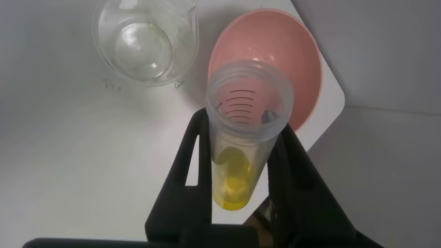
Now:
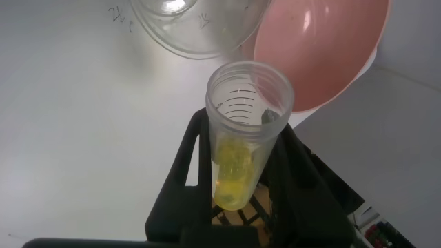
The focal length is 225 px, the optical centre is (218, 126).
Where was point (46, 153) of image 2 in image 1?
[42, 209]
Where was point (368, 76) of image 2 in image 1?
[347, 116]
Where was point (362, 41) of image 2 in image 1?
[310, 77]
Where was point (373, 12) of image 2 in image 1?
[308, 53]
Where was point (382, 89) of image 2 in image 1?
[362, 124]
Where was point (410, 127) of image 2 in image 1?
[401, 152]
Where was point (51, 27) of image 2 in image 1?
[59, 96]
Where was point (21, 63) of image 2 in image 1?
[34, 125]
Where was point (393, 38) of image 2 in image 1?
[348, 78]
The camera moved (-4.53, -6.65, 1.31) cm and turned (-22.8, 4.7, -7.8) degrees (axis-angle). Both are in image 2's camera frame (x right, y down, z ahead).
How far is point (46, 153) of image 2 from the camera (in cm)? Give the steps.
Match in image 1: (42, 209)
Lens distortion: small
Without the rotation = (42, 209) rotated by (22.8, -4.7, 7.8) degrees = (15, 93)
Disparity in y = 93 − 153 = -60 px
Pixels from centre = 93 − 126 = -33 px
Depth = (focal length × move down − pixels from centre × move ahead) / disparity = (225 × (-6.65) − (-33) × 1.31) / (-60) = (-1496.25 − (-43.23)) / (-60) = -1453.02 / (-60) = 24.2 cm
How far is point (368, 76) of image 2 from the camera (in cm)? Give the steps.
Match in image 1: (347, 116)
Lens distortion: small
Without the rotation = (347, 116) rotated by (22.8, -4.7, 7.8) degrees = (340, 41)
Disparity in y = 41 − 76 = -35 px
Pixels from centre = 41 − 126 = -85 px
Depth = (focal length × move down − pixels from centre × move ahead) / disparity = (225 × (-6.65) − (-85) × 1.31) / (-35) = (-1496.25 − (-111.35)) / (-35) = -1384.9 / (-35) = 39.6 cm
